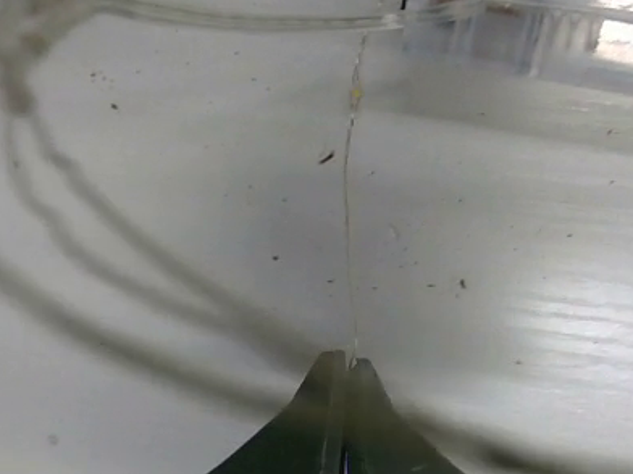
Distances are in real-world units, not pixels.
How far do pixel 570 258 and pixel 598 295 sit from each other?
1.1 cm

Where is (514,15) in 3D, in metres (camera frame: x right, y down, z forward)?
(0.037, -0.042, 0.121)

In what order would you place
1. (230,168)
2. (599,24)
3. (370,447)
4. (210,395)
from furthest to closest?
(210,395)
(230,168)
(599,24)
(370,447)

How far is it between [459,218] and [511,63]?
3.3 cm

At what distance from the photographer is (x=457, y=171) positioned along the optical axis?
133 mm

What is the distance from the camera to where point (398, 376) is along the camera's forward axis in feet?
0.498

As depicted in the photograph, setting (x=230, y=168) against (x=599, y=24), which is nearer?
(x=599, y=24)

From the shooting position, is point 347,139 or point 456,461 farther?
point 456,461

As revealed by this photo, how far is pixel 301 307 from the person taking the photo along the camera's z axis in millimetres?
151

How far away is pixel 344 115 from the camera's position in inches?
5.28

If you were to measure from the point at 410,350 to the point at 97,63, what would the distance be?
0.096 metres

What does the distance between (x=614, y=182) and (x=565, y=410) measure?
56mm

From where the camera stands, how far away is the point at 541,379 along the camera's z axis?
144 millimetres

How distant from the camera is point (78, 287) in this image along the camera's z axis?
16.2 centimetres

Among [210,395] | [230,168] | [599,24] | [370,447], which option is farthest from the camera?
[210,395]

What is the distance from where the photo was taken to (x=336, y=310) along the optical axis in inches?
5.88

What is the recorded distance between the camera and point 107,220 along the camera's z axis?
6.07 inches

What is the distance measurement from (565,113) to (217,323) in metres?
0.093

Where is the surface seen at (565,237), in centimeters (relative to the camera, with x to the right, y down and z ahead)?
(5.3, 0.0, 13.3)

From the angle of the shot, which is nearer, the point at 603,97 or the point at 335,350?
the point at 603,97

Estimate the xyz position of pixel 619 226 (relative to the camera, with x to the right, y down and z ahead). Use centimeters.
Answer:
(6.3, -0.2, 13.0)

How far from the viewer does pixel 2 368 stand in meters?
0.177

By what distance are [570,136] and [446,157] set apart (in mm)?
25
